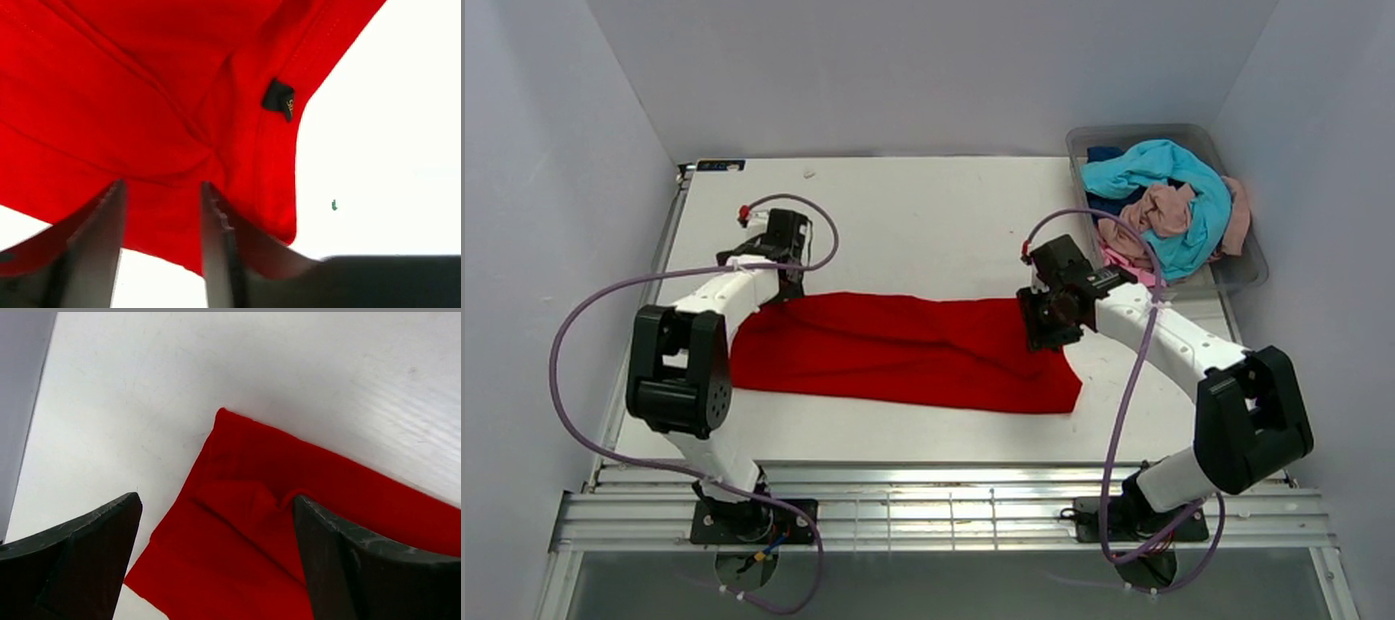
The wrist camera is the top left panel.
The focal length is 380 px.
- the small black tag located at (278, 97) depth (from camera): 7 inches
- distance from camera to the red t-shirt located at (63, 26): 7 inches
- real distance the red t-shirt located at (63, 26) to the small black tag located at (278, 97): 4 inches
